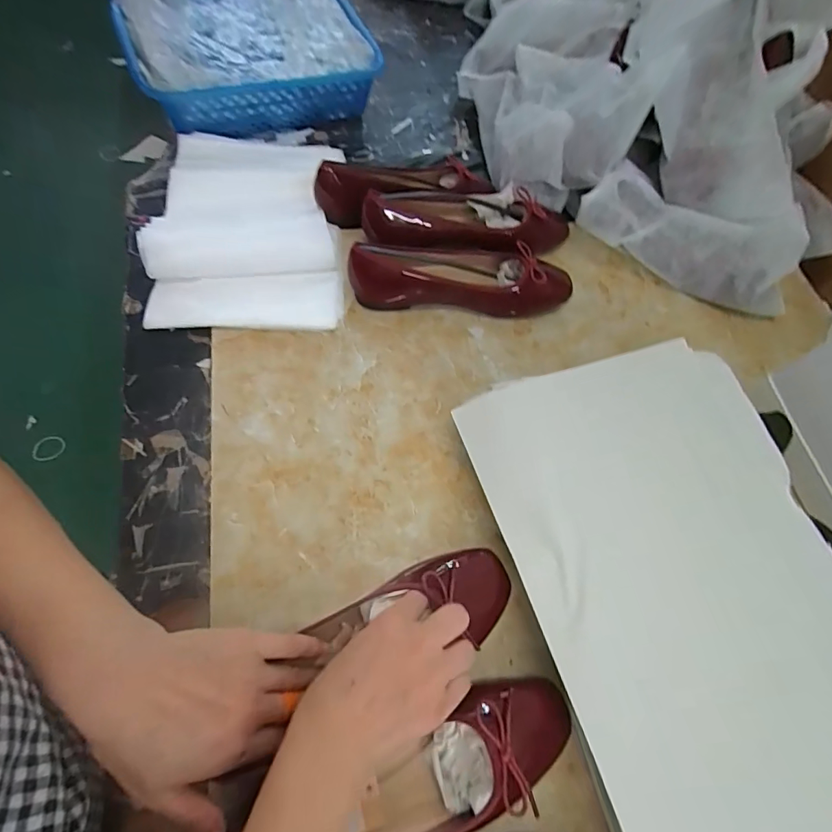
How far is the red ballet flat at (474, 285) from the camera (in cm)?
52.5
